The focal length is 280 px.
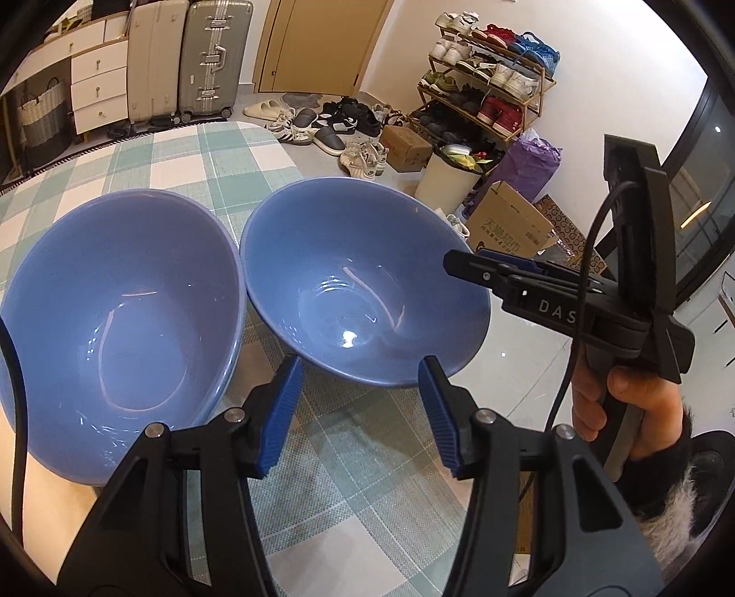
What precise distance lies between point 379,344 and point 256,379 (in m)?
0.11

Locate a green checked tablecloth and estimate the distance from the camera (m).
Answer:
(193, 161), 0.361 m

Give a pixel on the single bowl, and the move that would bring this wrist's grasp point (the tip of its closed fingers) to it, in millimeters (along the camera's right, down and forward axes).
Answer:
[363,290], offset (3, -33, 150)

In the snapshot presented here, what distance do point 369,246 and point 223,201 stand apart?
209 mm

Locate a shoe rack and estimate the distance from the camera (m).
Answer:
[487,101], 1.301 m

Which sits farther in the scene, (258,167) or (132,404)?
(258,167)

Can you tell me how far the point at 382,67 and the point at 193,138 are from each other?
264.6 cm

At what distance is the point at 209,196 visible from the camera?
0.33 metres

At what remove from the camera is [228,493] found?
0.05 m

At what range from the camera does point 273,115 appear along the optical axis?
1.62m

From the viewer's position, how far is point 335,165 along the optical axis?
1.57 metres

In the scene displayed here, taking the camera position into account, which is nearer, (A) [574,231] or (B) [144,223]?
(B) [144,223]

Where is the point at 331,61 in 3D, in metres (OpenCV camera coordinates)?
(-0.278, -2.144, 2.036)

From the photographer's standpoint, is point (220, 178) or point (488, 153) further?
point (488, 153)

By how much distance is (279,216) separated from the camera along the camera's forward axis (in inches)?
8.87

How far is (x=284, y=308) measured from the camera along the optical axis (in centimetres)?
22.4

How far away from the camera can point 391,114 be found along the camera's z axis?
6.619 feet

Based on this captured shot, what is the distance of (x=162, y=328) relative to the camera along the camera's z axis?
20.1 cm

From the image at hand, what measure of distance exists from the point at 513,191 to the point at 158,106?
219.0 cm

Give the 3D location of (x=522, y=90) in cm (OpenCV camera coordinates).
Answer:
(89.1, -109.3, 108.2)
